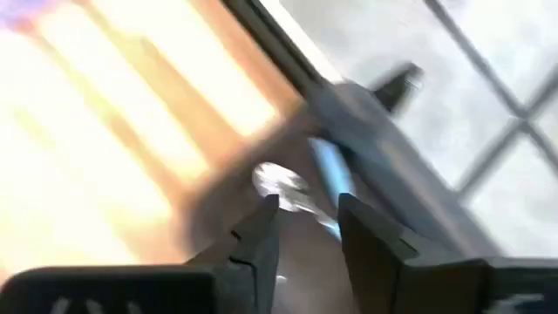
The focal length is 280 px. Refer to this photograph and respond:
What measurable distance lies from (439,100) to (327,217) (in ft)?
4.708

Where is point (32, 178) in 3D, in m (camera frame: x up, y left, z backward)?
(-0.014, 0.175, -0.195)

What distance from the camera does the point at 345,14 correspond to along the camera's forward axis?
134.4 centimetres

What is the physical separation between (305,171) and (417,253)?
0.593ft

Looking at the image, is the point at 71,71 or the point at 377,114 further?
the point at 71,71

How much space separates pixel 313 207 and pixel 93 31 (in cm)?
22.3

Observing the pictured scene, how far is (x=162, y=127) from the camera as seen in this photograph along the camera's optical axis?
0.221m

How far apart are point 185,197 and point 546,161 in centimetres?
202.4

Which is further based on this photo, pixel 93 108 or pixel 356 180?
pixel 356 180

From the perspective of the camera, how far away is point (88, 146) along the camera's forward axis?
8.13 inches

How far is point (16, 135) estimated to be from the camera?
0.642ft

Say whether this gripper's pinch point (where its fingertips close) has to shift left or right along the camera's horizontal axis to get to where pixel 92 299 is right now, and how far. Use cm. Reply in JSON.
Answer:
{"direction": "left", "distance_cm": 3.5}

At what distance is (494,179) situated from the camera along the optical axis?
4.732ft

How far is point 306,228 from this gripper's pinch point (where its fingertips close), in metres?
0.135

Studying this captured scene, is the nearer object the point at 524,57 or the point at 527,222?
the point at 527,222

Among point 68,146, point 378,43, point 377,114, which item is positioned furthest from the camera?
point 378,43

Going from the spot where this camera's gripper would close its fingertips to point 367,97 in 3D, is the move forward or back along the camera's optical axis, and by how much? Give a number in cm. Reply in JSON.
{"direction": "forward", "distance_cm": 6.7}

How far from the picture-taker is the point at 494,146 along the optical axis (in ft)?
4.833

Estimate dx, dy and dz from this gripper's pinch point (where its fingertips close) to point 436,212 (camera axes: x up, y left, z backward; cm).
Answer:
(-1.9, -9.5, -8.7)

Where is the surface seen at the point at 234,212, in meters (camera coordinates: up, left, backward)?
(-0.043, 0.040, -0.225)

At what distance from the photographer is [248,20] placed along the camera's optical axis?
24.4 centimetres

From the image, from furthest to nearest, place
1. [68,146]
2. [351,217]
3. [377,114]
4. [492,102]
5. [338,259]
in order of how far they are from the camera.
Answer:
[492,102] → [338,259] → [68,146] → [377,114] → [351,217]

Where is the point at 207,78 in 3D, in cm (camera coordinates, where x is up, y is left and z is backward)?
(6.7, 6.4, -23.5)

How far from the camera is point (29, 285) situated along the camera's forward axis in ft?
0.113

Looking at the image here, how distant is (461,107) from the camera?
144.7 centimetres

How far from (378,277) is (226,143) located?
18.2 centimetres

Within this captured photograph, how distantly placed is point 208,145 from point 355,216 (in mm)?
168
